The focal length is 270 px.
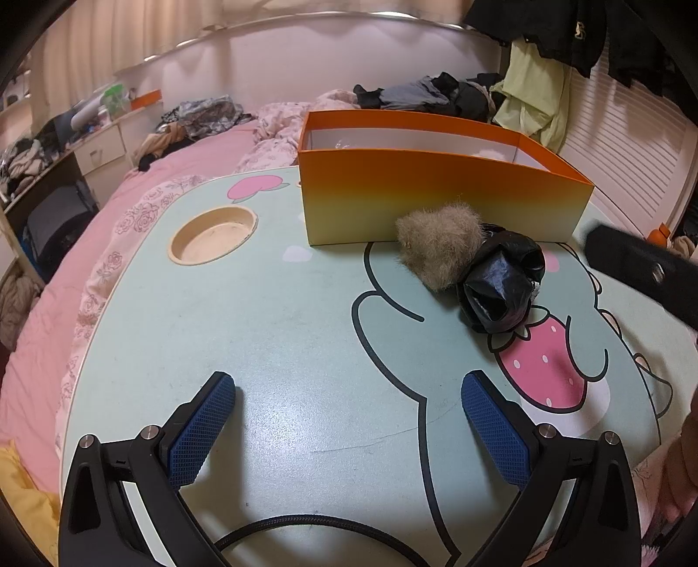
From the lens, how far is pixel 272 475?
85mm

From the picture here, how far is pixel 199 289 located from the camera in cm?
14.9

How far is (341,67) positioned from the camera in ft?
3.07

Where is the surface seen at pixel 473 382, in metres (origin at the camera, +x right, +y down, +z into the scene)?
(0.050, 0.034, 0.095)

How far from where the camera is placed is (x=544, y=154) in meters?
0.19

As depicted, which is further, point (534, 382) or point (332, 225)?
point (332, 225)

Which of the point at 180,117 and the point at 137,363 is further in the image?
the point at 180,117

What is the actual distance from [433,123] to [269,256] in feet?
0.66

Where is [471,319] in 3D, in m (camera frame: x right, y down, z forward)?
(0.062, 0.012, 0.126)

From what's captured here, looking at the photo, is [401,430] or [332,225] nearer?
[401,430]

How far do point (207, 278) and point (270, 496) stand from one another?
13.2cm

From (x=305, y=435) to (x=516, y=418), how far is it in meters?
0.08

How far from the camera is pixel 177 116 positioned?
87.0cm

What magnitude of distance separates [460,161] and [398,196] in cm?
4.3

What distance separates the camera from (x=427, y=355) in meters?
0.12

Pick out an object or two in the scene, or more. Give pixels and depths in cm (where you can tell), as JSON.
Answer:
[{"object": "beige furry ball", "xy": [441, 247], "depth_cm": 12.3}, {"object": "orange box", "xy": [439, 201]}, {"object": "mint-green cartoon table", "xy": [271, 331], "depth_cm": 13.1}, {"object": "crumpled black garment", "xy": [501, 283], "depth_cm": 10.1}]

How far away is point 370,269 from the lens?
0.523 feet

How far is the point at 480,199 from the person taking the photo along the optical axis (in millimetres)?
150
